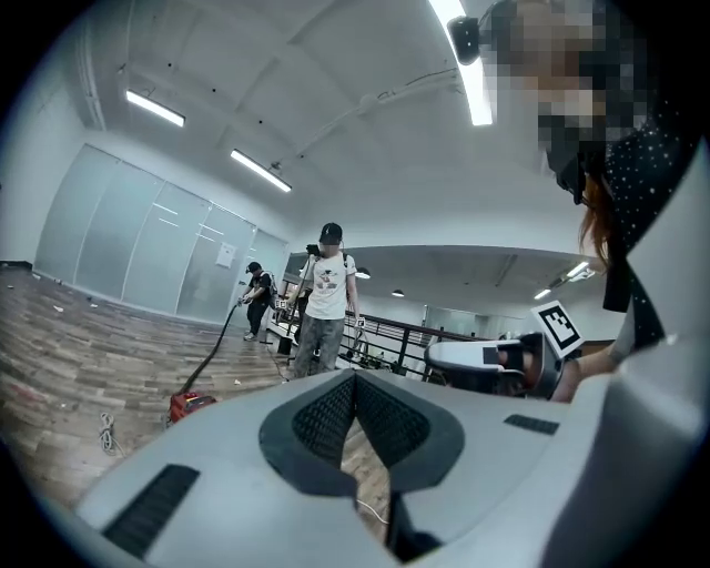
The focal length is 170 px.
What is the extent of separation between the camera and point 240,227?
327.8 cm

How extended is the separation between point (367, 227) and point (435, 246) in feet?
4.353

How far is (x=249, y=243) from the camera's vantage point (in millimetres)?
3503

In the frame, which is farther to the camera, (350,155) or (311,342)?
(350,155)

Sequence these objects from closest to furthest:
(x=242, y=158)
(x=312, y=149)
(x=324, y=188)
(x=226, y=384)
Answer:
1. (x=226, y=384)
2. (x=242, y=158)
3. (x=312, y=149)
4. (x=324, y=188)

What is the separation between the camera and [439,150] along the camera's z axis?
7.245 feet

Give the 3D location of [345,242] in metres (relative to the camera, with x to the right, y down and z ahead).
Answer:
(-0.184, -0.849, 3.281)

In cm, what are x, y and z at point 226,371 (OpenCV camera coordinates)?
(-144.2, 97.6, 149.4)

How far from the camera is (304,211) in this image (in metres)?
4.520

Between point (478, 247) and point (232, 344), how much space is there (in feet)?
13.041

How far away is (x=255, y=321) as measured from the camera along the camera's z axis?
3.140 m

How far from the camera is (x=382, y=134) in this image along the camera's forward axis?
2.258 metres

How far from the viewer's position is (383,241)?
2770 millimetres

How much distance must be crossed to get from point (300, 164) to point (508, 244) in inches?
162.00

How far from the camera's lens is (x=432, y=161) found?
248.1 cm

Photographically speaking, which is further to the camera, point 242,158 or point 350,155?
point 350,155

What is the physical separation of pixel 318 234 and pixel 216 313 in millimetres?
2949

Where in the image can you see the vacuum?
(188, 405)
